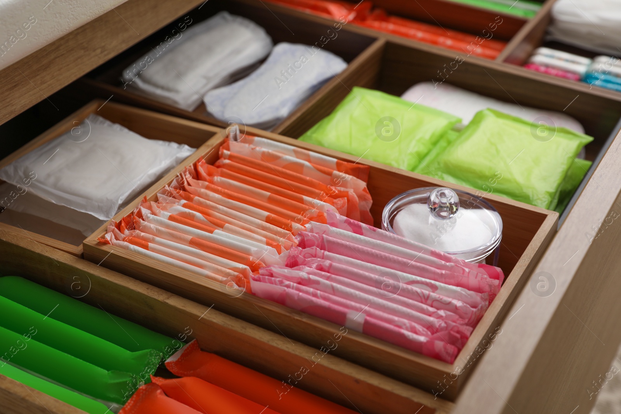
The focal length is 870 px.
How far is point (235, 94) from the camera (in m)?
0.74
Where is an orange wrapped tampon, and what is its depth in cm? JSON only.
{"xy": [266, 187], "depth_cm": 60.8}
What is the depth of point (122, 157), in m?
0.64
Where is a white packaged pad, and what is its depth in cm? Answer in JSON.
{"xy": [479, 103], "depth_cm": 75.9}
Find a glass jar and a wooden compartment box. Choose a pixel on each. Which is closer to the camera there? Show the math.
Glass jar: at (446, 223), depth ≈ 56.6 cm
Wooden compartment box: at (310, 328), depth ≈ 50.6 cm
Compare the depths: 50.6 < 56.6
Closer to the camera: wooden compartment box
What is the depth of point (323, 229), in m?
0.56
